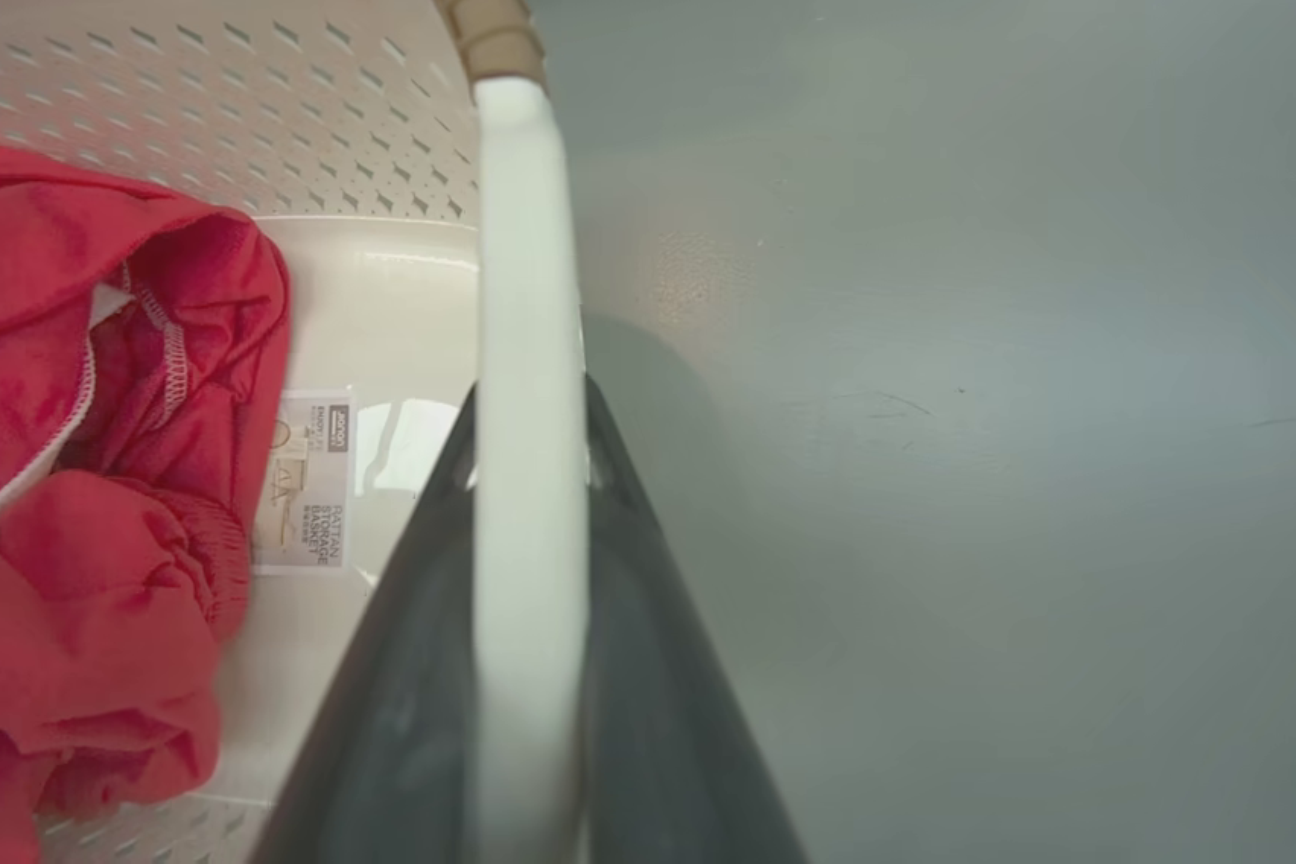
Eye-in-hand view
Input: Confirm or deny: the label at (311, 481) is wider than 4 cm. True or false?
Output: false
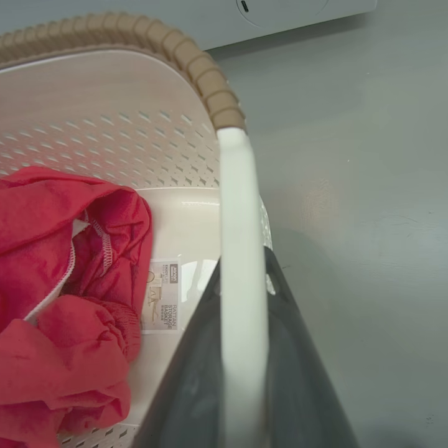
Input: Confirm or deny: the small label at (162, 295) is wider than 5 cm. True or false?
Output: false
